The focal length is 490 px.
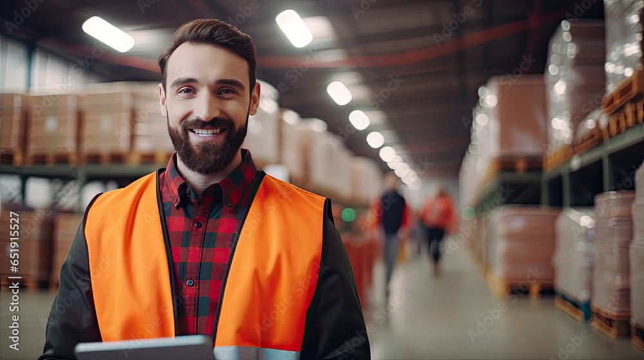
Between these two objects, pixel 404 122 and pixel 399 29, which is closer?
pixel 399 29

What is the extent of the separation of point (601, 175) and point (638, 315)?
3.64 meters

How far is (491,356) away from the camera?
385 centimetres

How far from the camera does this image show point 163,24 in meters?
3.85

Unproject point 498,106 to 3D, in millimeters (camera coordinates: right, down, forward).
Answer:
(2454, -1023, 6734)

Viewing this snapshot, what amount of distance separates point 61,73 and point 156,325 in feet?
13.7

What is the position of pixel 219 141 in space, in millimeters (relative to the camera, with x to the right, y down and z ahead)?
(-354, -133, 1684)

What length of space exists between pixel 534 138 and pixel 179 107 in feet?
20.1

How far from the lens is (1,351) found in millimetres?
2932

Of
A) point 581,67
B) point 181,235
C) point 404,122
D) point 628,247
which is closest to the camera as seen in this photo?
point 181,235

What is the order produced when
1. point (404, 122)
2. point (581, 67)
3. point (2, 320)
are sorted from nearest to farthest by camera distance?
point (2, 320)
point (581, 67)
point (404, 122)

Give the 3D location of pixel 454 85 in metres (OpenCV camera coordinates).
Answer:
(3.27, -2.32, 11.93)

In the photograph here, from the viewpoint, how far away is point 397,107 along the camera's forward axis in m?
14.7

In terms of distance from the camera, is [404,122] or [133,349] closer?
[133,349]

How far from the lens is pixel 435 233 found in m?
9.38

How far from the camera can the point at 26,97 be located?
17.3 ft

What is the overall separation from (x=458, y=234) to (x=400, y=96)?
14.0m

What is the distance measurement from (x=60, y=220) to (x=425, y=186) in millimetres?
30553

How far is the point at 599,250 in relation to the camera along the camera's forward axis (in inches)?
166

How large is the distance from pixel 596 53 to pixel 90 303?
540 cm

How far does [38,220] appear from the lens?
4.83m

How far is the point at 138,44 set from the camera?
543cm

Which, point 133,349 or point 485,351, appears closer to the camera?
point 133,349
